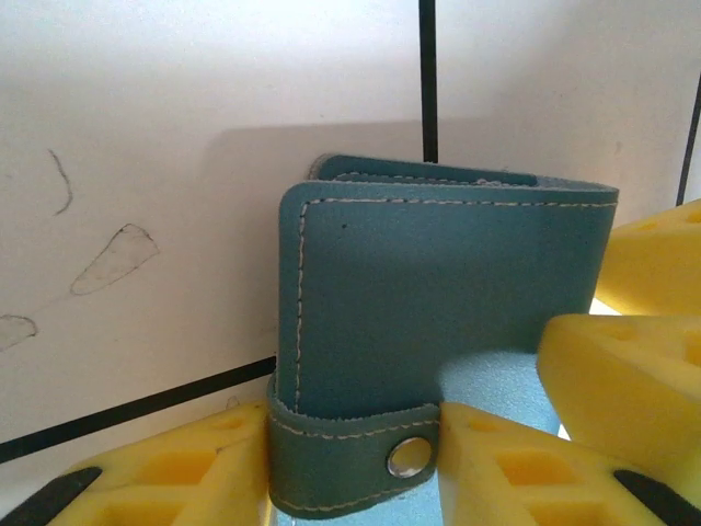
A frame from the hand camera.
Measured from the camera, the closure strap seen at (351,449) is 8 cm away.
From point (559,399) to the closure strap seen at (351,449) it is 4 cm.
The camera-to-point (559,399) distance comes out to 8 cm.
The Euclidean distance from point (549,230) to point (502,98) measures 3 cm.
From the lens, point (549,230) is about 9 cm away.
